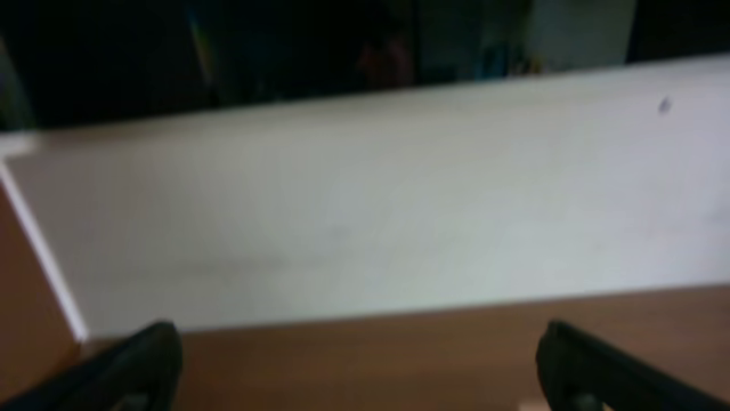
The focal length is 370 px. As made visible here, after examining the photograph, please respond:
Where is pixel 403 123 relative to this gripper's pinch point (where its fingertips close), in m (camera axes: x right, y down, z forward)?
(0.058, -0.161, 0.479)

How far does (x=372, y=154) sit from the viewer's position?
0.591m

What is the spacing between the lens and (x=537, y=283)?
67.2 cm

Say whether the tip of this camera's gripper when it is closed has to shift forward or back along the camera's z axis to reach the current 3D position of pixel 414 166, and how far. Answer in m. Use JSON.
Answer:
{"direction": "forward", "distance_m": 0.502}

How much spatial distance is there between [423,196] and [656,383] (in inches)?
21.94

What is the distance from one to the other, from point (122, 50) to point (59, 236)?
1.121ft

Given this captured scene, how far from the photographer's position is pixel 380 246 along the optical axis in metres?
0.645

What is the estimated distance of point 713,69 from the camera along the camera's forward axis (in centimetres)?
55.6

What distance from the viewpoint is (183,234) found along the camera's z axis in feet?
2.092

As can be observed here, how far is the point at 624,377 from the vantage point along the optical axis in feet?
0.213

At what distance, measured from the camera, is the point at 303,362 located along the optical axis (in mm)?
594

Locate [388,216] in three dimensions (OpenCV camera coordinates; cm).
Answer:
(3.7, 1.7, 62.7)

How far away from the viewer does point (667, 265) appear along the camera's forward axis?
65.9cm

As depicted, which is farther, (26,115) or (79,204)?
(26,115)

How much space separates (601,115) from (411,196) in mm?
321

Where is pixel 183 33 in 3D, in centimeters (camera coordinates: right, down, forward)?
(-31.0, -29.2, 62.1)

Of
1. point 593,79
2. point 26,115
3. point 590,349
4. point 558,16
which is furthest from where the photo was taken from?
point 26,115

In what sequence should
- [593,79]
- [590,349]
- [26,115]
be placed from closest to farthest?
1. [590,349]
2. [593,79]
3. [26,115]

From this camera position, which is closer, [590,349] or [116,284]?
[590,349]

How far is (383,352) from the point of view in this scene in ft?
1.955

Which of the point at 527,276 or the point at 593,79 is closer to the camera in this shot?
the point at 593,79

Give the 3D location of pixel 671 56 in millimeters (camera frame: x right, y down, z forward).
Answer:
(515, -253, 619)

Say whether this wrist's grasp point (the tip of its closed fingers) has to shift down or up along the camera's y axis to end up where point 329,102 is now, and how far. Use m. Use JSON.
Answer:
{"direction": "up", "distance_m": 0.200}

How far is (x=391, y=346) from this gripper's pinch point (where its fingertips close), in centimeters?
54.8

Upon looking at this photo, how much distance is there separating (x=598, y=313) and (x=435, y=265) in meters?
0.284

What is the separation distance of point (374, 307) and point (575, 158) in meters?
0.429

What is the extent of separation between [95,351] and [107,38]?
55.8 cm
